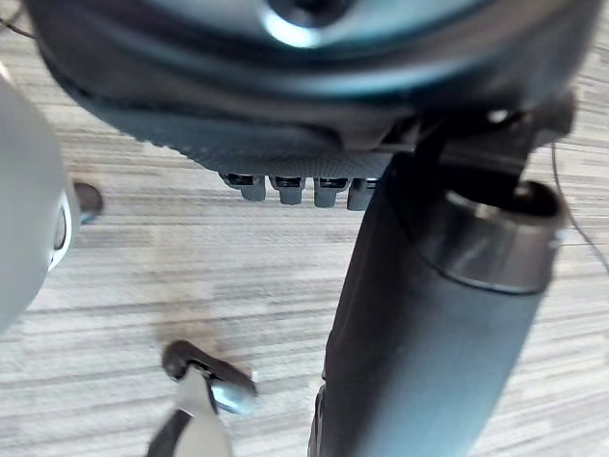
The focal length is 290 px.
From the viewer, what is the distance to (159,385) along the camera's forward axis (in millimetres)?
554

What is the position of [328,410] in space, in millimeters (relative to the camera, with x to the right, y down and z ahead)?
(6, 43, 66)

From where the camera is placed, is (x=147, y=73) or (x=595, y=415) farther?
(x=595, y=415)

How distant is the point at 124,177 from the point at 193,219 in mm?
135

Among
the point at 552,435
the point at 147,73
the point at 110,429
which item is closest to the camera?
the point at 147,73

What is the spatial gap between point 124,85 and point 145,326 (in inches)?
24.09

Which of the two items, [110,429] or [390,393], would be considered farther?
[110,429]

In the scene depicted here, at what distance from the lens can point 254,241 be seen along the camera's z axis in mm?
613

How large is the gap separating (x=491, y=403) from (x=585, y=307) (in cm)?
155.3

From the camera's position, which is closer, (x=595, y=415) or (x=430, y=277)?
(x=430, y=277)

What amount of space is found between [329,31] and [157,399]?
0.69 metres

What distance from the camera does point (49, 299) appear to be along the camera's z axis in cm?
50.3

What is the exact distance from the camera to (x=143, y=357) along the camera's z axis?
1.793 ft

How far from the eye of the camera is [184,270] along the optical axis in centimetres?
56.9

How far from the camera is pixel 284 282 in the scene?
633mm

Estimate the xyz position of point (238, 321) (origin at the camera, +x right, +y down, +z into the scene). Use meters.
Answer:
(-0.139, 0.196, 0.600)

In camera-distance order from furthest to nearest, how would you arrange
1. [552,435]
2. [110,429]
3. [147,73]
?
[552,435]
[110,429]
[147,73]

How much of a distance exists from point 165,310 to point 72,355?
0.539 ft

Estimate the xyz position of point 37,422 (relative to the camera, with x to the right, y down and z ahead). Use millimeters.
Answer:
(-470, 341, 490)

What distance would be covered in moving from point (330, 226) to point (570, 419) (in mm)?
1334

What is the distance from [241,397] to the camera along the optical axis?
0.54 meters

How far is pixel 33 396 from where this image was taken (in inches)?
19.33

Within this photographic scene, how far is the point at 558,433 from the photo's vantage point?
40.20 inches
